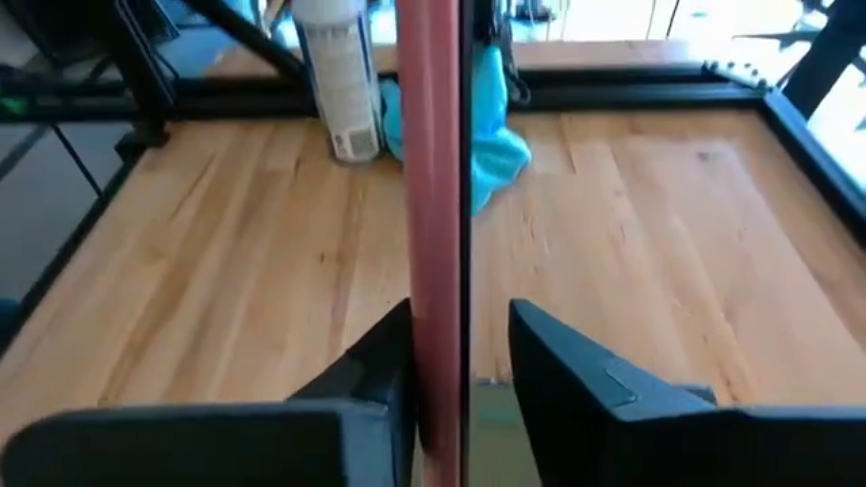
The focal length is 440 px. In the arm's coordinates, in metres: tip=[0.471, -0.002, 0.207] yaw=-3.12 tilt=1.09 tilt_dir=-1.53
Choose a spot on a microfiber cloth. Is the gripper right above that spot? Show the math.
Microfiber cloth: at (501, 149)
Where the gripper would land: (476, 317)
Offset right in the image ≈ 0.050 m
Offset up in the image ≈ 0.310 m
Image right, in the arm's axes = (cos(yaw), sin(yaw)) = (cos(-3.12), sin(-3.12)) = (-1.000, -0.022)
Image up, in the arm's axes = (-sin(yaw), cos(yaw)) = (0.022, -1.000)
Move = offset right · image right + offset up · image up = 0.050 · (-1.000, -0.022) + 0.310 · (0.022, -1.000) = (-0.043, -0.311) m
Target = tip + move = (0.471, -0.002) + (-0.043, -0.311) = (0.428, -0.313) m
Length of the move = √((-0.043)² + (-0.311)²) = 0.314 m
Lined up (within 0.02 m)? 0.314 ≥ 0.02, so no
